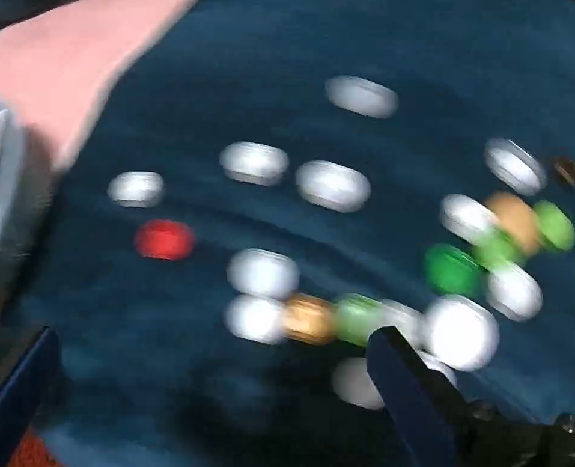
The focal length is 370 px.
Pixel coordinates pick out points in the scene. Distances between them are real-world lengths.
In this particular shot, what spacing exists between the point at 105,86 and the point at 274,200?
0.245m

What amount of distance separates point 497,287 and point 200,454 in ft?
0.705

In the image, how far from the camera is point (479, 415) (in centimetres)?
7.2

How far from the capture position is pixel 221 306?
24.5cm

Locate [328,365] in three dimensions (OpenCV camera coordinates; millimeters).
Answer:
(28, 82, 222)

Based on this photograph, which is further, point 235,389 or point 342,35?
point 342,35

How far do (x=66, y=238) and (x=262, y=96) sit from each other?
0.215 metres

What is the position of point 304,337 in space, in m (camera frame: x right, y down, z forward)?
(0.012, 0.065, 0.226)

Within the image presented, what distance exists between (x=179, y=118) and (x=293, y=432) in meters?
0.269

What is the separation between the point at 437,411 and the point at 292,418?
0.160 meters

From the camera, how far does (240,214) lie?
26.4 cm

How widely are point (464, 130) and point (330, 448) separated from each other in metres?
0.249

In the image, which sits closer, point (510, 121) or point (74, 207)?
point (510, 121)

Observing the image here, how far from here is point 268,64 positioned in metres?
0.324

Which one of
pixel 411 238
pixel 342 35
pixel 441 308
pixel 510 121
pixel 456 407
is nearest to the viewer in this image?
pixel 456 407

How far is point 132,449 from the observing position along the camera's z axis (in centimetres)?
21.4

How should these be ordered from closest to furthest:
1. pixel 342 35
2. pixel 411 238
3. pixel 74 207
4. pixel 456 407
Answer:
pixel 456 407 < pixel 411 238 < pixel 74 207 < pixel 342 35

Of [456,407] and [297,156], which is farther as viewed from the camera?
[297,156]

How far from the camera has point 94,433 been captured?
0.725 feet

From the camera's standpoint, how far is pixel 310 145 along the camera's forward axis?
0.275 m

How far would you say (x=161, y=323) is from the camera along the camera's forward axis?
24.8cm

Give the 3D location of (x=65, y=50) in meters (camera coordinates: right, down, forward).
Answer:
(-0.290, -0.258, 0.395)

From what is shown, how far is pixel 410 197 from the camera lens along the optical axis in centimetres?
24.8
